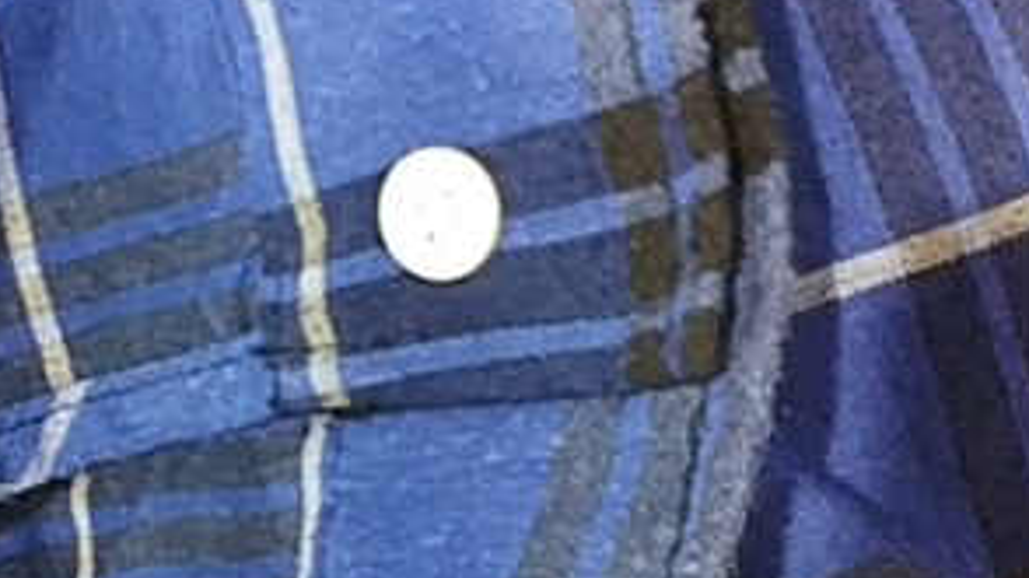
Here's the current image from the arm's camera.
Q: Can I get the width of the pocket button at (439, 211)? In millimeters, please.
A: Close to 13 mm.
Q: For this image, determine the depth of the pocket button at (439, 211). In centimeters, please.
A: Estimated at 11.3 cm.
